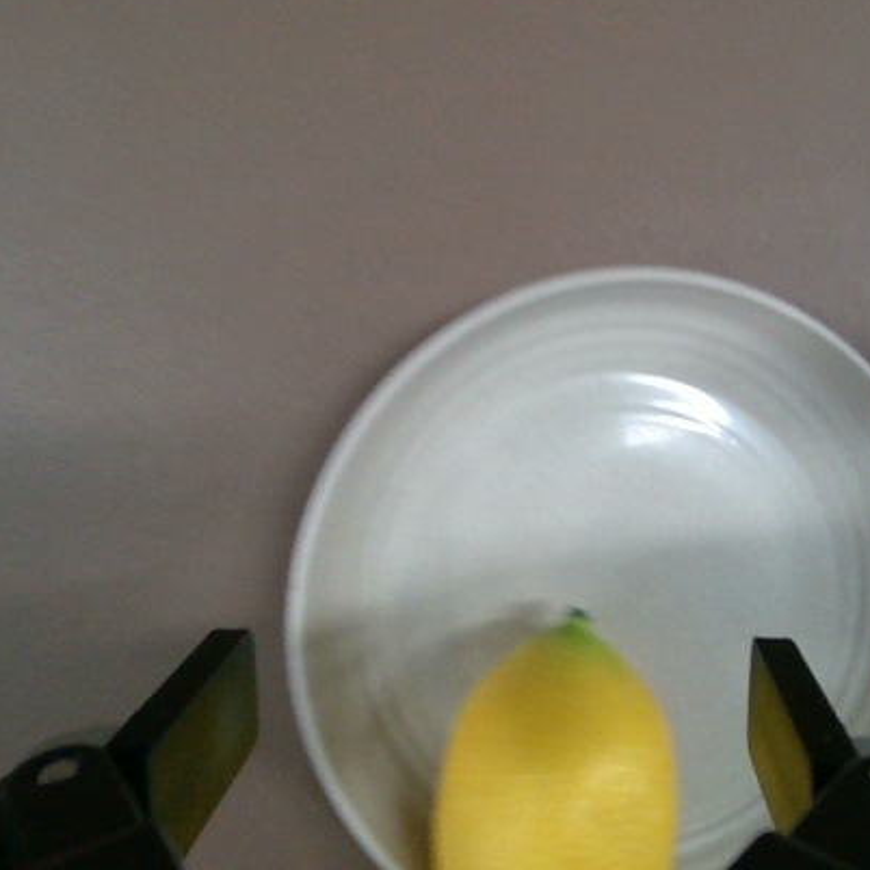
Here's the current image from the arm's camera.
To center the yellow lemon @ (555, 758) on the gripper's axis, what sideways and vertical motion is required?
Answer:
right: 0.010 m, down: 0.037 m
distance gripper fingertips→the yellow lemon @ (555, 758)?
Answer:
0.052 m
